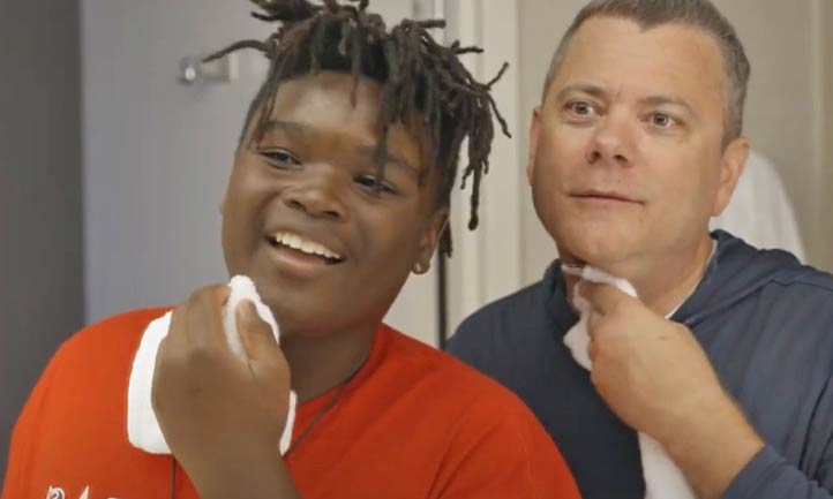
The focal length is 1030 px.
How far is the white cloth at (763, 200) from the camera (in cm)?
149.4
